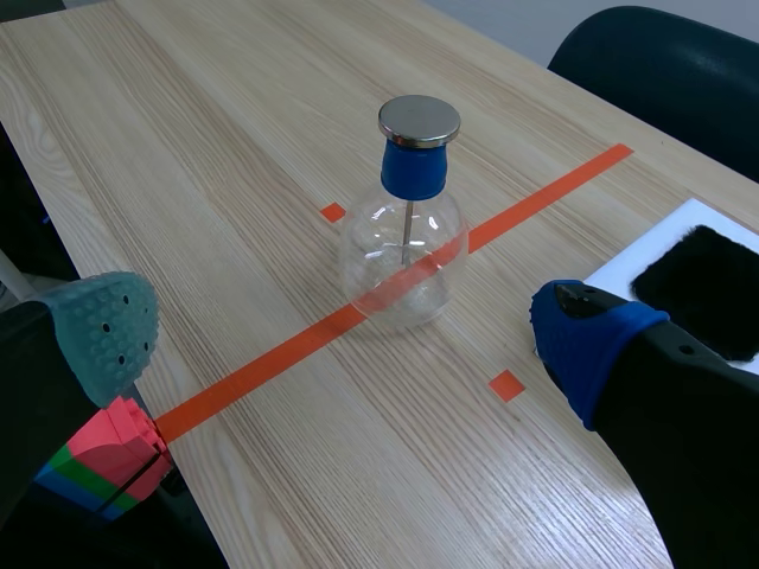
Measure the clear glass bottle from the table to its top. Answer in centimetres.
Approx. 16 cm
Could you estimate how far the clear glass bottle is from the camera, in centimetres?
Approx. 30 cm
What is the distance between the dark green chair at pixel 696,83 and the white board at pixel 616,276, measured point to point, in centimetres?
Approx. 42 cm
